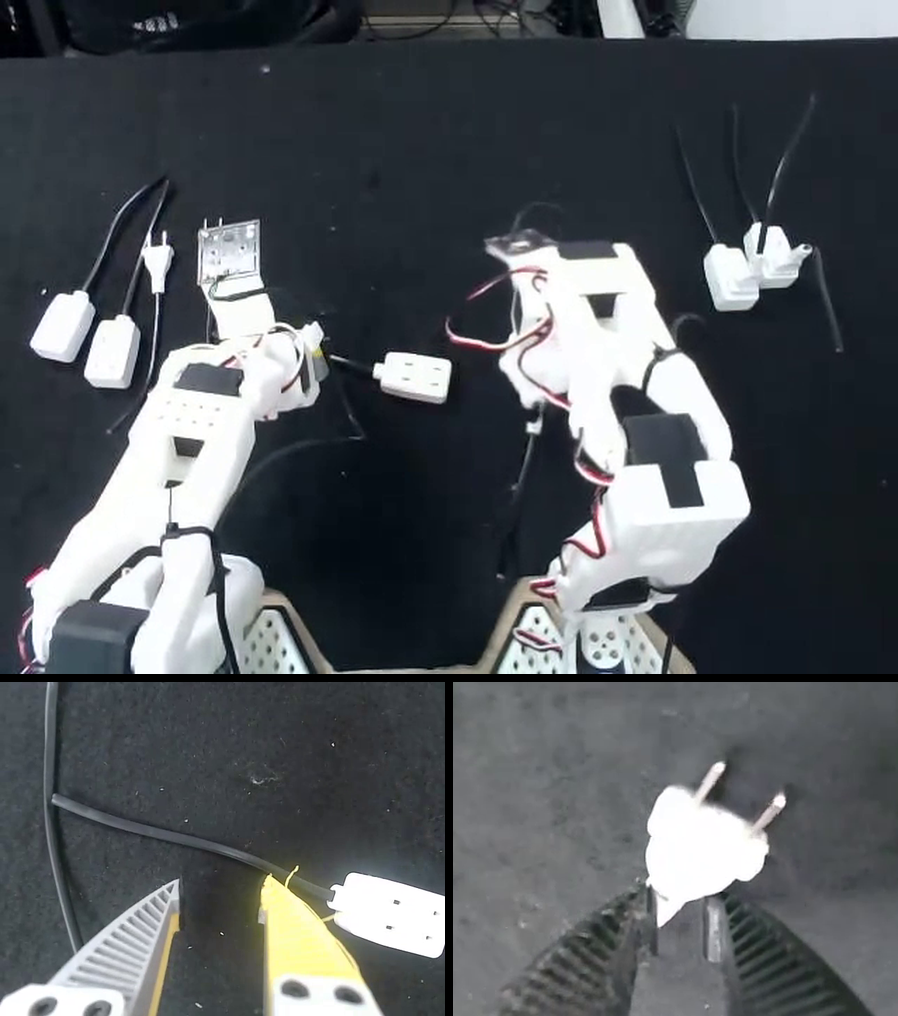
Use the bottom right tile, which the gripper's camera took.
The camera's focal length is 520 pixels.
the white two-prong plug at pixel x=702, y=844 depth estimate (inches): 4.2
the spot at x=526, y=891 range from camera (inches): 5.2
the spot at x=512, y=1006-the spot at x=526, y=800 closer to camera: spot at x=512, y=1006
